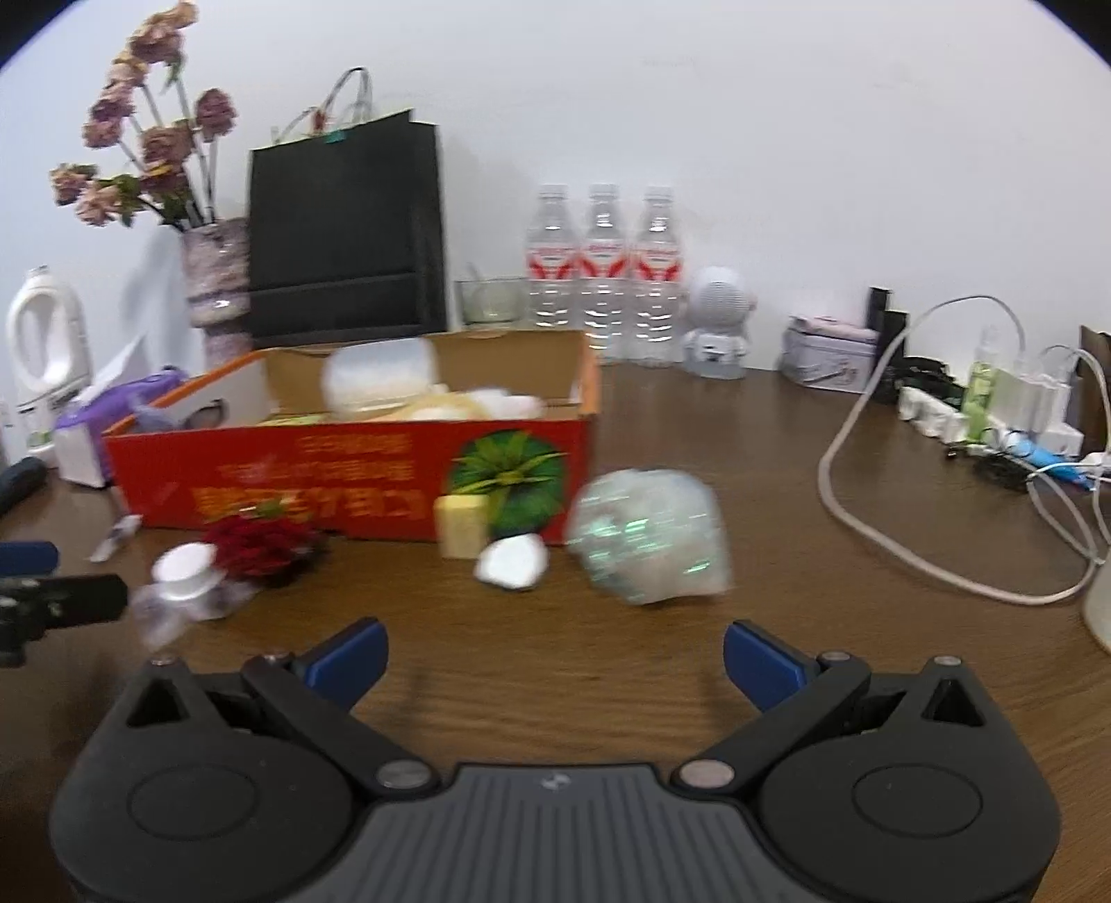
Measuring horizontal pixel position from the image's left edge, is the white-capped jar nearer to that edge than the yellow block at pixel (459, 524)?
yes
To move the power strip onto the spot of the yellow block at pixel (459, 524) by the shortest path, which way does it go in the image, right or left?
left
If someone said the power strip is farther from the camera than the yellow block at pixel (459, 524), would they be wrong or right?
right
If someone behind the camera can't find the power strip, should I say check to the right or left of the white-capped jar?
right
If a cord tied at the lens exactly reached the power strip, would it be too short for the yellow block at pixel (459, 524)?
no
